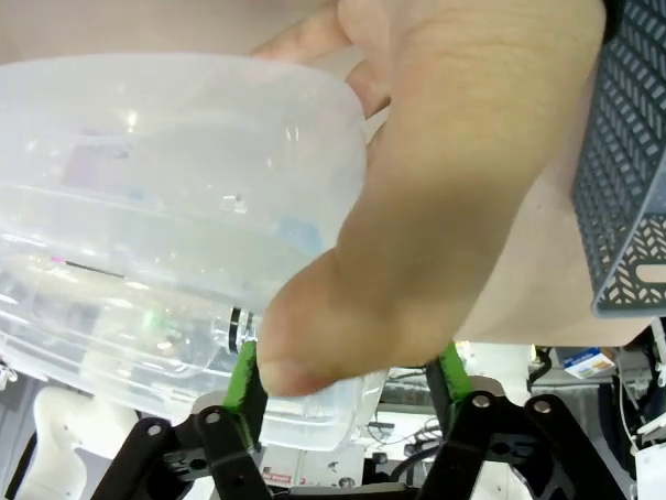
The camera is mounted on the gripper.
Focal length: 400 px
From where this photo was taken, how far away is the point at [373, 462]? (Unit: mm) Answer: 1303 mm
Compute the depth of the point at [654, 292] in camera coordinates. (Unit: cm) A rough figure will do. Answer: 29 cm
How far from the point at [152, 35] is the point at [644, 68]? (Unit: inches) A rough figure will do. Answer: 14 in
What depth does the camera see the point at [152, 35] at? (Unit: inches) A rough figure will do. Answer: 11 in
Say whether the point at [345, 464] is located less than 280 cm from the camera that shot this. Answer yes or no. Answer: yes
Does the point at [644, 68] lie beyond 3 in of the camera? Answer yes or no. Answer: yes
